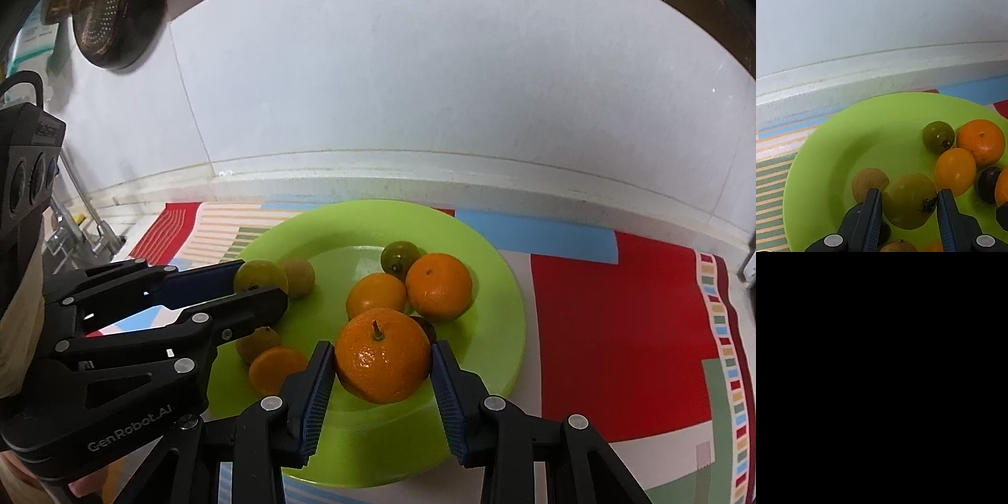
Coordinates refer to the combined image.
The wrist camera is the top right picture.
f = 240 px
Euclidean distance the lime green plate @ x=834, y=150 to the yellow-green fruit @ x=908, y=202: 11 centimeters
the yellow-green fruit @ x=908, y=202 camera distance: 10 centimeters
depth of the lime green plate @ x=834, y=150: 19 centimeters
